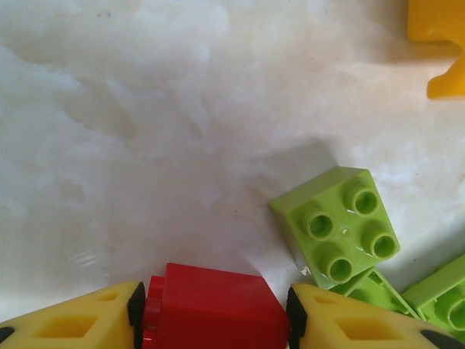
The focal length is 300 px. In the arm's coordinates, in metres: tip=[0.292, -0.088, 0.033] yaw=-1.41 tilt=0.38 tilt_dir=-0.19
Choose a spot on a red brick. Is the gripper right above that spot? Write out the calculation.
Red brick: at (211, 296)
Where the gripper would land: (216, 298)
Error right in the image ~ -0.002 m
Error up in the image ~ 0.001 m
Image right, in the arm's axes = (cos(yaw), sin(yaw)) = (cos(-1.41), sin(-1.41)) = (0.160, -0.987)
Image up, in the arm's axes = (-sin(yaw), cos(yaw)) = (0.987, 0.160)
Move = error right * image right + error up * image up = -0.002 * (0.160, -0.987) + 0.001 * (0.987, 0.160) = (0.001, 0.002) m
Target = tip + move = (0.292, -0.088) + (0.001, 0.002) = (0.293, -0.086) m
Distance to move = sqrt(0.001**2 + 0.002**2) = 0.002 m
Lined up (within 0.02 m)? 0.002 < 0.02, so yes
